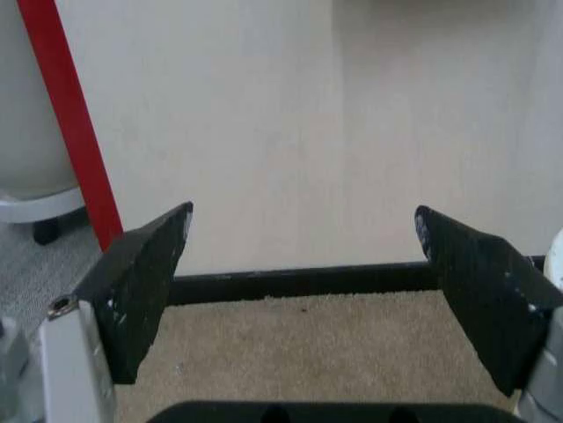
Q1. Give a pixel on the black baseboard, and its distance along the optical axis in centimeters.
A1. (299,280), 57 centimeters

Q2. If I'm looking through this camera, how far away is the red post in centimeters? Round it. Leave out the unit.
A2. 60

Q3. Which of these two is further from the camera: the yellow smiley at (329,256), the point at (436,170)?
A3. No yellow smiley visible

